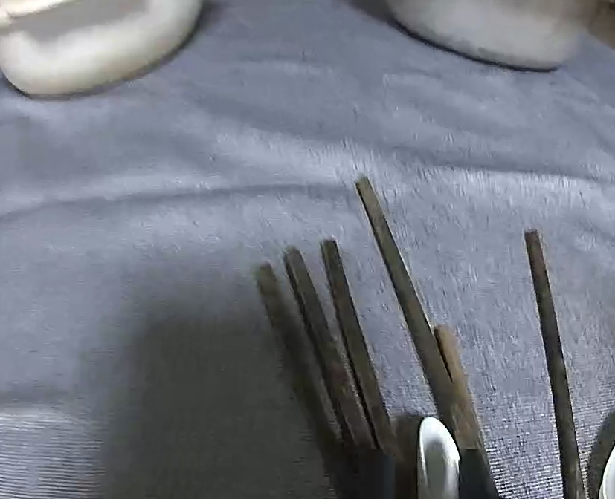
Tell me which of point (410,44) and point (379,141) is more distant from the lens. point (410,44)
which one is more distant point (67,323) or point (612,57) point (612,57)
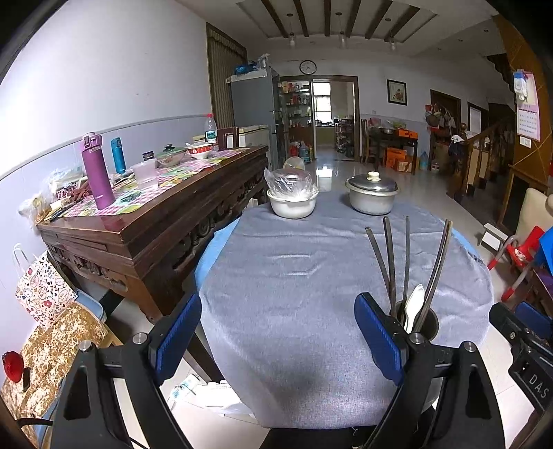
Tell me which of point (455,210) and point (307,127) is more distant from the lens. point (307,127)
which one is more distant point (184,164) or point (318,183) point (318,183)
